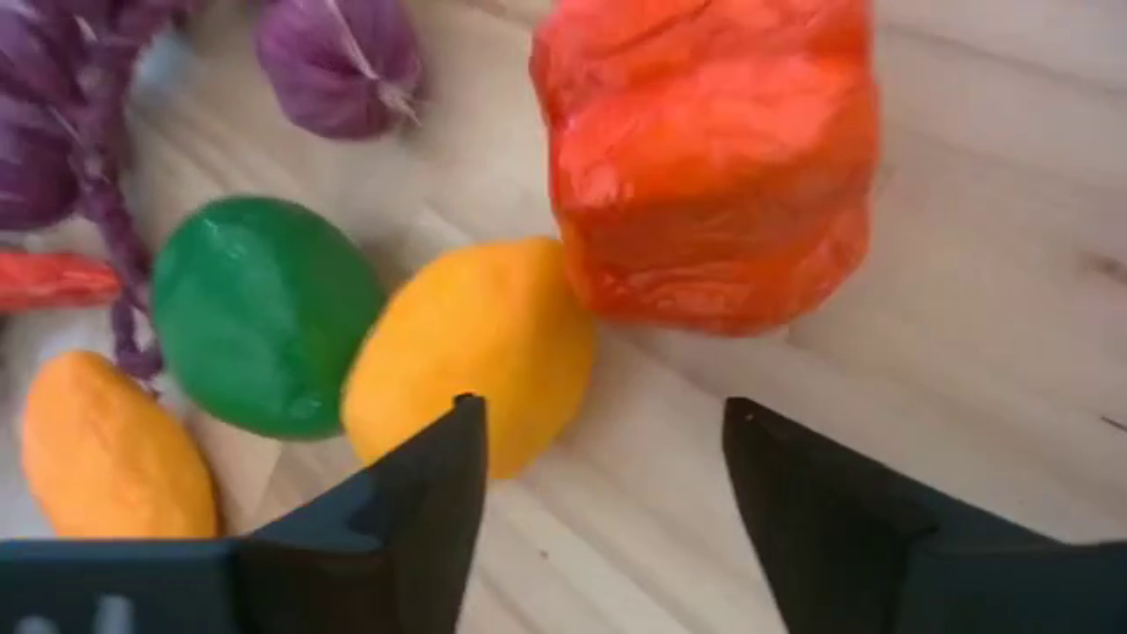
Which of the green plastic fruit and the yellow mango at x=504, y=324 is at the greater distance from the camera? The green plastic fruit.
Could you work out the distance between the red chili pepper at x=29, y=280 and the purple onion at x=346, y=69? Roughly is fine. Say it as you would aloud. Twenty-seven centimetres.
